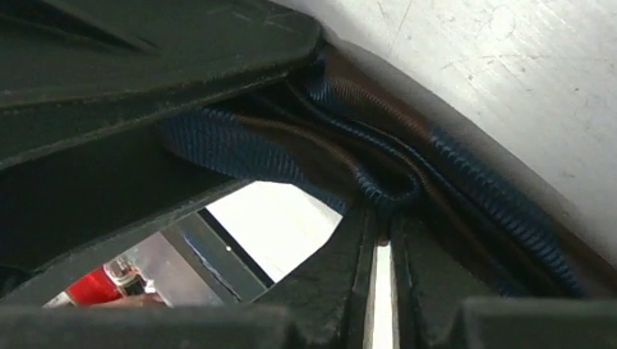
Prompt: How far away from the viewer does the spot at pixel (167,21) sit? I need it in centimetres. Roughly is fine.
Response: 12 centimetres

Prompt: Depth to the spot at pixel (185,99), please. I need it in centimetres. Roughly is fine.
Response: 12 centimetres

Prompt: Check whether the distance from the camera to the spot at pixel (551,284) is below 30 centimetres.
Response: yep

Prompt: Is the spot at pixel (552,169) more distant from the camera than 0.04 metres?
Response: yep

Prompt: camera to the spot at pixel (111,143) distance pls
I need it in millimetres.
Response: 159 millimetres

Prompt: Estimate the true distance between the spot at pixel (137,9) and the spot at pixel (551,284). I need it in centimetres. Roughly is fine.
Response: 11 centimetres

